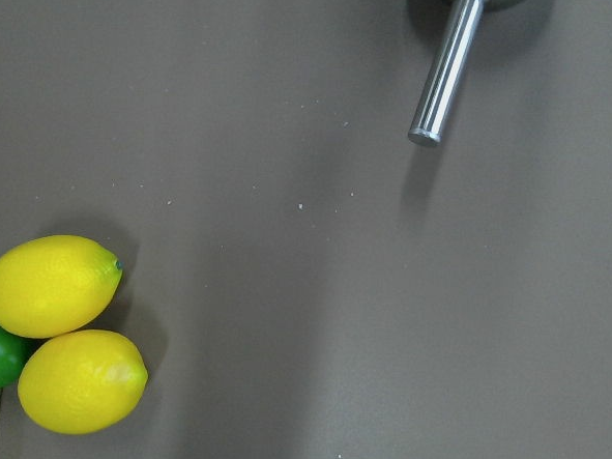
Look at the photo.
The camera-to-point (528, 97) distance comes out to 318 mm.
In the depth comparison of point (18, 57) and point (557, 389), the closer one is point (557, 389).
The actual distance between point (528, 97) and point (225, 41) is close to 215 mm.
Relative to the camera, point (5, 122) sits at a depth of 372 mm.
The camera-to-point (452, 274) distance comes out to 324 mm.
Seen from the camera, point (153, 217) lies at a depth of 355 mm.
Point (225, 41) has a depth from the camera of 348 mm.
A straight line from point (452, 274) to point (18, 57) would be 364 mm long.
